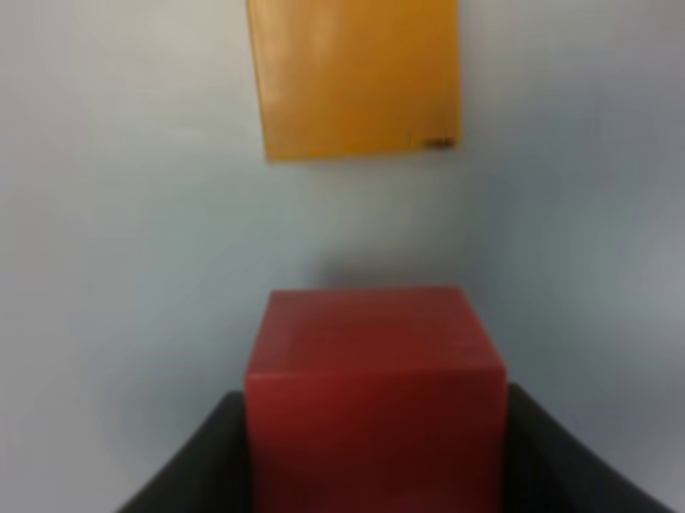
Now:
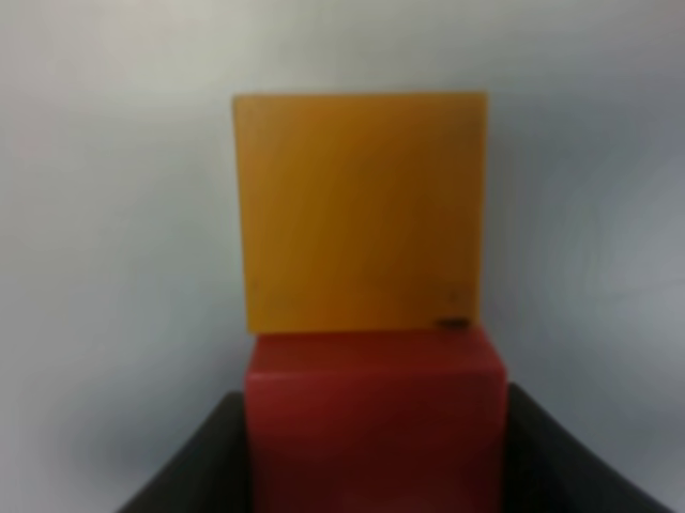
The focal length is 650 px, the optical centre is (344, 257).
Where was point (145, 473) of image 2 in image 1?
on the gripper
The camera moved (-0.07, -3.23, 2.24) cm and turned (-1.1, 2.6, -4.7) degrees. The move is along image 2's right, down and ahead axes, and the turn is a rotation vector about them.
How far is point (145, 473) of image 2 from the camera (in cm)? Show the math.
Same point in image 1: it moves with the camera, so can't triangulate
Depth ≈ 10.6 cm
